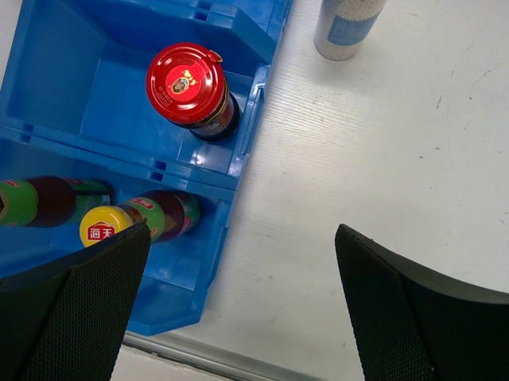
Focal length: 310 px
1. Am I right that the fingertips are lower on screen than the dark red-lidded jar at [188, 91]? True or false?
True.
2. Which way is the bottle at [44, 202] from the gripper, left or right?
left
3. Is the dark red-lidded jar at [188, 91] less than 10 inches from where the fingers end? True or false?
True.
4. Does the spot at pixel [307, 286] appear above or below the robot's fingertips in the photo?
Below.
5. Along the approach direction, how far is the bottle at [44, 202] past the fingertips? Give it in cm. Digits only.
8.9
